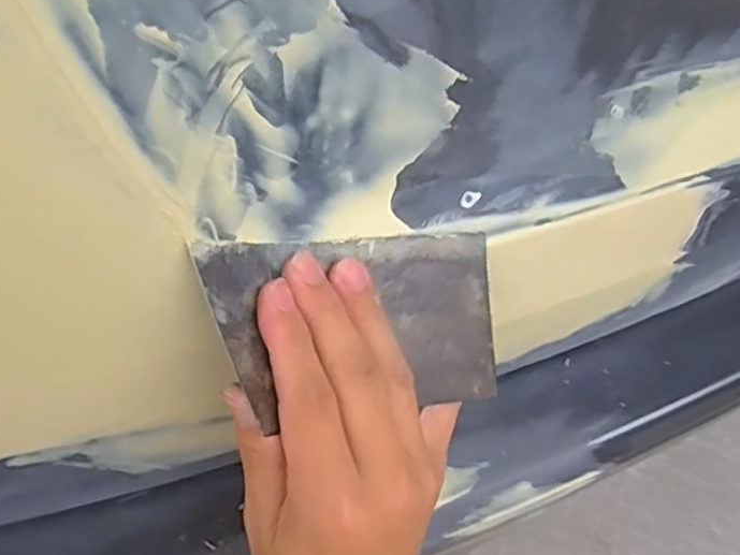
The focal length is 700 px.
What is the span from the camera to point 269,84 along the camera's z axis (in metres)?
0.25

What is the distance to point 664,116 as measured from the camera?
354 mm

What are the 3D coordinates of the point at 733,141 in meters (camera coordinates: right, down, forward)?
(0.190, -0.072, 0.370)

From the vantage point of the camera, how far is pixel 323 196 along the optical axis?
285mm

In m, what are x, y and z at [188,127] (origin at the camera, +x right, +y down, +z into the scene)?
(-0.061, -0.051, 0.237)

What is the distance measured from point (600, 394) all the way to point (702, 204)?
143mm

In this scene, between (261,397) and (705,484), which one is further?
(705,484)

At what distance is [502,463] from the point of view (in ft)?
1.40

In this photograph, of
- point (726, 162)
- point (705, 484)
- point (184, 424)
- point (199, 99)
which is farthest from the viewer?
point (705, 484)

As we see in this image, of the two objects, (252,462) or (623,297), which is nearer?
(252,462)

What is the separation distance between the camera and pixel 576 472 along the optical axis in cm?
44.1

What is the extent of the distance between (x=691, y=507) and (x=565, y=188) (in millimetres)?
867

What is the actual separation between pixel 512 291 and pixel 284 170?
142 mm

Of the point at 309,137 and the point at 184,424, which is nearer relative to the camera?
the point at 309,137

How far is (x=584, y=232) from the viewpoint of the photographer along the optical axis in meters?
0.35

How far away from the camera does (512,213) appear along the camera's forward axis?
1.072ft

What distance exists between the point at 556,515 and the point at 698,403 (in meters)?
0.59

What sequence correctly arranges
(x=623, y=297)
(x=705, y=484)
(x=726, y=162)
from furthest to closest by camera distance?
(x=705, y=484)
(x=623, y=297)
(x=726, y=162)

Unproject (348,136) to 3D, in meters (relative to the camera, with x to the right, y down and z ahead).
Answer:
(-0.009, -0.056, 0.279)

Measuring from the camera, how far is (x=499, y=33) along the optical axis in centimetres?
28.7

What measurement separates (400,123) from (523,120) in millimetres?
65

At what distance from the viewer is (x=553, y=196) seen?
33.5cm

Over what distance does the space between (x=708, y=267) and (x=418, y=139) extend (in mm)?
245
